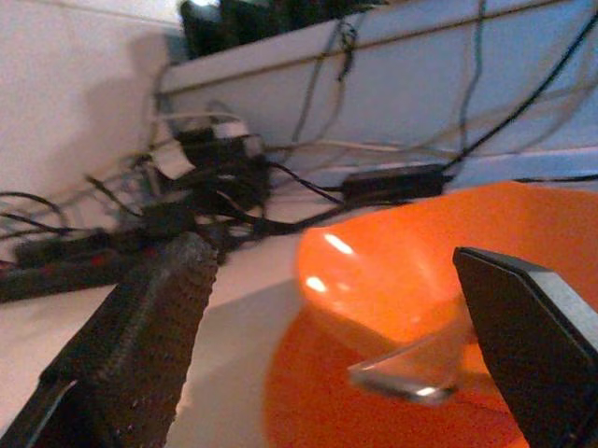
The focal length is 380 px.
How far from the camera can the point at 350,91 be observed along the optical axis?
0.523 metres

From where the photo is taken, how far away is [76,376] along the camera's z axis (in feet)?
0.185

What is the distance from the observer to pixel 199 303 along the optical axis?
0.085 m

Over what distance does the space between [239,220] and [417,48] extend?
0.310m

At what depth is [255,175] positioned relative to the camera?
1.900 feet

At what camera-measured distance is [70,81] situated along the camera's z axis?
563 mm

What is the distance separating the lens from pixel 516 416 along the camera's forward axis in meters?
0.076

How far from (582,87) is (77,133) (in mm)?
664

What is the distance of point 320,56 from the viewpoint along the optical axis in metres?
0.515

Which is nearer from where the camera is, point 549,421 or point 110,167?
point 549,421

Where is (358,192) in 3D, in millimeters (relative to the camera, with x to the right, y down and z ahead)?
(76, -43, 504)

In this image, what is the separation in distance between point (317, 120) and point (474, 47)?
0.742 ft

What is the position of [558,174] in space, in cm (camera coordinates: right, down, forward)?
(30.2, -6.0, 44.0)

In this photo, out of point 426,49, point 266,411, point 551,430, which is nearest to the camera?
point 551,430

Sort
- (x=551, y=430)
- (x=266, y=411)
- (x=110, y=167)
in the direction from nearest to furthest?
(x=551, y=430) < (x=266, y=411) < (x=110, y=167)

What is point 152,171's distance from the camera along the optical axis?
0.532m

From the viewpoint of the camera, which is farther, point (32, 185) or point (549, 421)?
point (32, 185)

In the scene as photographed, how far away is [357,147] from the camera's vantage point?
54.3 centimetres

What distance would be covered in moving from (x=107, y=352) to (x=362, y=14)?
50.9 cm

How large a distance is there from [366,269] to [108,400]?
0.611 ft

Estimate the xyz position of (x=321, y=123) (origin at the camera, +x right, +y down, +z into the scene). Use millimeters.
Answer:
(31, -151, 562)

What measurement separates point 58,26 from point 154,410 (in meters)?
0.670

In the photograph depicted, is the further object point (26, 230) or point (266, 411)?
point (26, 230)
